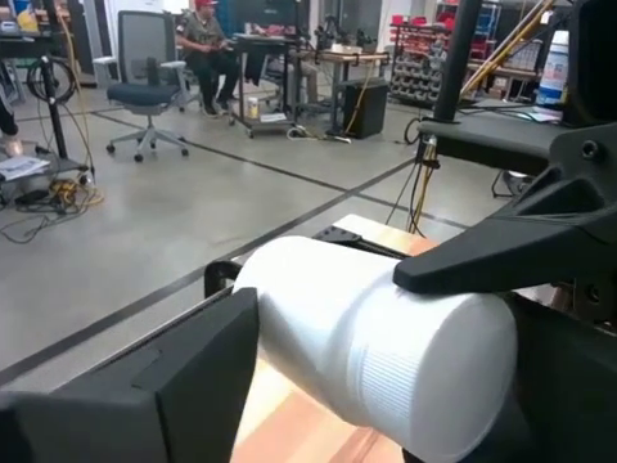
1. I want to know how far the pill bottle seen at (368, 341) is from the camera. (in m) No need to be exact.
0.08 m
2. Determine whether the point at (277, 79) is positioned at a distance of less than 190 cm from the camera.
no
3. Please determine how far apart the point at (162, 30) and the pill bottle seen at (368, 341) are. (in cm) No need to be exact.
349 cm
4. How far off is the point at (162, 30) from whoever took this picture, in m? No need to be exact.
3.06 m
